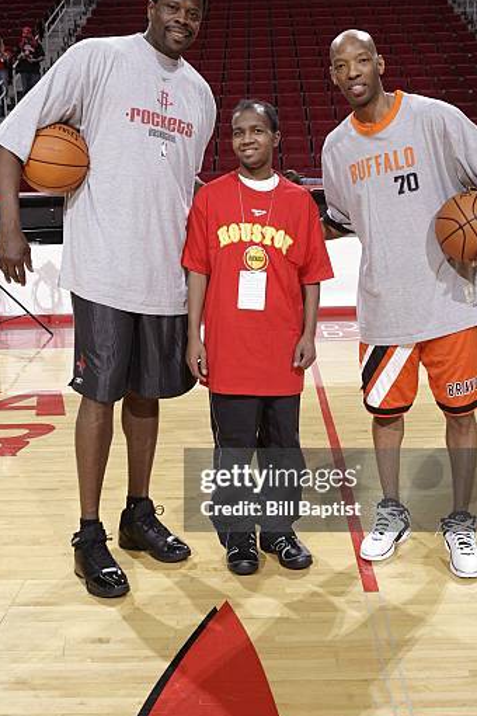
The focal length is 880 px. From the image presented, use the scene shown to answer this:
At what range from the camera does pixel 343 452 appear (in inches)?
149

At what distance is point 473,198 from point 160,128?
925 mm

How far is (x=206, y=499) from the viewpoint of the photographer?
3.31 m

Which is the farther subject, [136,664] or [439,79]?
[439,79]

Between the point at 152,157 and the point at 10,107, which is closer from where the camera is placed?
the point at 152,157

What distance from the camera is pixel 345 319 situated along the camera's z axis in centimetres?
680

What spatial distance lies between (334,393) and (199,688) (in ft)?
9.19

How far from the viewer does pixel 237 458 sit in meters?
2.69

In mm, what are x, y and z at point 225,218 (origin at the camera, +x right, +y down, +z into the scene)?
(-39, -412, 2593)

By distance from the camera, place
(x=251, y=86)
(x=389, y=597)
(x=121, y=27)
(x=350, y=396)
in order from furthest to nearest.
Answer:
(x=121, y=27)
(x=251, y=86)
(x=350, y=396)
(x=389, y=597)

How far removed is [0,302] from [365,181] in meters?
4.73

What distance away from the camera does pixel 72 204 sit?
8.38 ft

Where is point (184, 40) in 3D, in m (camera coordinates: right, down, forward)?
(-0.16, -0.92, 2.53)

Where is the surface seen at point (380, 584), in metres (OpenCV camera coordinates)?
(0.42, 0.67, 2.59)

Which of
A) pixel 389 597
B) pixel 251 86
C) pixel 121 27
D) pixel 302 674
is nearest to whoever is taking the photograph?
pixel 302 674

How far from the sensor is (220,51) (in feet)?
37.8

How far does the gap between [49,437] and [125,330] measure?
166cm

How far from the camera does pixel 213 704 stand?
1.99m

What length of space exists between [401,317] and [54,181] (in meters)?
1.10

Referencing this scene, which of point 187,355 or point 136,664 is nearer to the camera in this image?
point 136,664

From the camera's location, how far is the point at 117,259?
250 cm

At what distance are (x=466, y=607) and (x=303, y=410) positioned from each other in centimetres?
205

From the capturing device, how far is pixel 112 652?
88.2 inches
